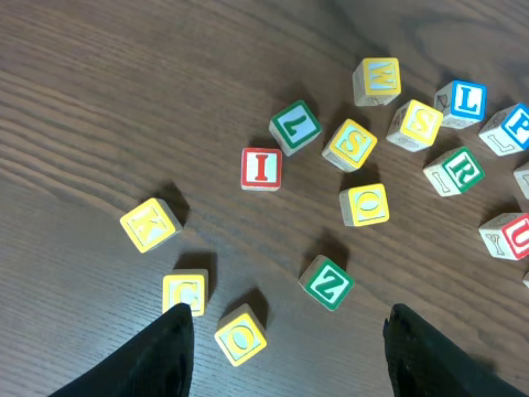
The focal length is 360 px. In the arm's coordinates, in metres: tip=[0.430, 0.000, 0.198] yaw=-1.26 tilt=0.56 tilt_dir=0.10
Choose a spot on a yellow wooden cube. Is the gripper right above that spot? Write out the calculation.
Yellow wooden cube: pixel (241, 340)
Going straight down, the gripper lands at: (252, 261)
Offset right in the picture ≈ -0.007 m
Offset up in the picture ≈ -0.055 m
Picture right, in the arm's axes = (cos(yaw), sin(yaw)) = (cos(-1.26), sin(-1.26)) = (0.306, -0.952)
Picture up, in the arm's axes = (-sin(yaw), cos(yaw)) = (0.952, 0.306)
Move = offset right * picture right + offset up * picture up = -0.007 * (0.306, -0.952) + (-0.055) * (0.952, 0.306) = (-0.055, -0.010) m
Target = tip + move = (0.430, 0.000) + (-0.055, -0.010) = (0.375, -0.010) m
Distance to move = sqrt((-0.055)^2 + (-0.010)^2) = 0.056 m
Lined up (within 0.02 m)? 0.056 >= 0.02, so no
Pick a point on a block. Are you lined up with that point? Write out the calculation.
Block: pixel (150, 224)
Going straight down, the gripper lands at: (252, 261)
Offset right in the picture ≈ -0.075 m
Offset up in the picture ≈ 0.028 m
Picture right, in the arm's axes = (cos(yaw), sin(yaw)) = (cos(-1.26), sin(-1.26)) = (0.306, -0.952)
Picture up, in the arm's axes = (-sin(yaw), cos(yaw)) = (0.952, 0.306)
Move = offset right * picture right + offset up * picture up = -0.075 * (0.306, -0.952) + 0.028 * (0.952, 0.306) = (0.004, 0.080) m
Target = tip + move = (0.430, 0.000) + (0.004, 0.080) = (0.434, 0.080) m
Distance to move = sqrt(0.004^2 + 0.080^2) = 0.080 m
Lined up (within 0.02 m)? 0.080 >= 0.02, so no
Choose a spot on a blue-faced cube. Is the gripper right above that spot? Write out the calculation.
Blue-faced cube: pixel (513, 128)
Going straight down, the gripper lands at: (252, 261)
Offset right in the picture ≈ 0.214 m
Offset up in the picture ≈ 0.113 m
Picture right, in the arm's axes = (cos(yaw), sin(yaw)) = (cos(-1.26), sin(-1.26)) = (0.306, -0.952)
Picture up, in the arm's axes = (-sin(yaw), cos(yaw)) = (0.952, 0.306)
Move = offset right * picture right + offset up * picture up = 0.214 * (0.306, -0.952) + 0.113 * (0.952, 0.306) = (0.173, -0.169) m
Target = tip + move = (0.430, 0.000) + (0.173, -0.169) = (0.603, -0.169) m
Distance to move = sqrt(0.173^2 + (-0.169)^2) = 0.242 m
Lined up (within 0.02 m)? 0.242 >= 0.02, so no
